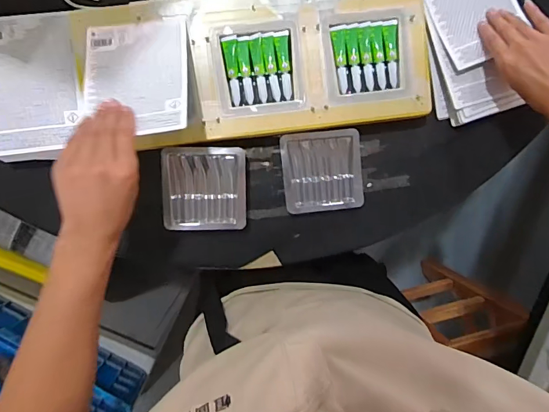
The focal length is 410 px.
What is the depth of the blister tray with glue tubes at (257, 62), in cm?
50.8
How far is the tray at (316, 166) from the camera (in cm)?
54.4
